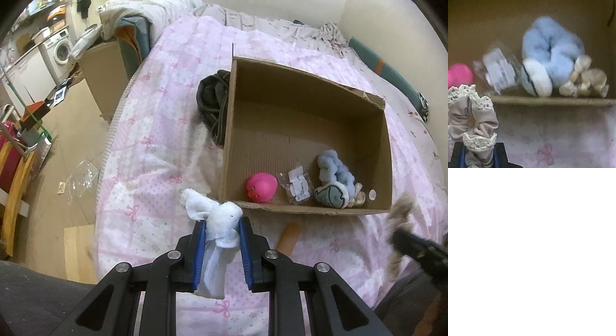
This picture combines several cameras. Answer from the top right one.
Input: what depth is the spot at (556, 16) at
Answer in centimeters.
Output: Around 25.9 cm
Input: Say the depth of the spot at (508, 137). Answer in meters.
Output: Around 0.221 m
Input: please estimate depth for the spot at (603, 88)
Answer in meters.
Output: Around 0.201 m
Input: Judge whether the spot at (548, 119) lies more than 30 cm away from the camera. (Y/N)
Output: N
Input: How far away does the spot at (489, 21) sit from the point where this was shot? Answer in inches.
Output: Around 11.0 in
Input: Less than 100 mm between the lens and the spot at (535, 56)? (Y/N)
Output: N
